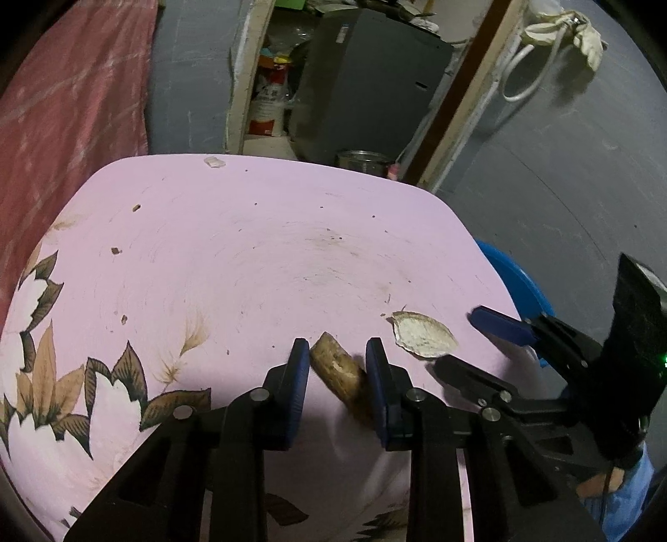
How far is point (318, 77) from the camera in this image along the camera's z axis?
0.888m

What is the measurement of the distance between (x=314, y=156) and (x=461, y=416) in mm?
1147

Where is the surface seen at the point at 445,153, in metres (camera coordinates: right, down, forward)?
(0.399, -0.458, 0.774)

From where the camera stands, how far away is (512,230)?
0.685 meters

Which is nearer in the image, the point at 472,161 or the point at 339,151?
the point at 472,161

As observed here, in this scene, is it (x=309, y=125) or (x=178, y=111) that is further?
(x=309, y=125)

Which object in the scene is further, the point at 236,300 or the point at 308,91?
the point at 308,91

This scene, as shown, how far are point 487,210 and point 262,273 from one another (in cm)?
88.8

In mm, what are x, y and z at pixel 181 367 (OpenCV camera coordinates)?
(-74, 42, 103)

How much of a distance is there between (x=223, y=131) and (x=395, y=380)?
679 millimetres

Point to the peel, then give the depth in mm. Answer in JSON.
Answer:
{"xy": [423, 338], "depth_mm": 157}

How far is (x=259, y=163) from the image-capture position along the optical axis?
23.3 centimetres

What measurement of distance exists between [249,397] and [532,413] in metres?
0.135

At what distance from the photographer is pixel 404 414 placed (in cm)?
7.1

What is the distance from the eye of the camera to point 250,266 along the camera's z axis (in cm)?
15.5

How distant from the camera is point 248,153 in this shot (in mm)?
1151

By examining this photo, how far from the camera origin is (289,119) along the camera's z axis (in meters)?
1.283

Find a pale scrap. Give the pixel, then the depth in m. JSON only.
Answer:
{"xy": [215, 161], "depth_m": 0.215}

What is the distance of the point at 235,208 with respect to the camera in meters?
0.183

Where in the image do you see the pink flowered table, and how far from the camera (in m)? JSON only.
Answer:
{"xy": [250, 259], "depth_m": 0.158}
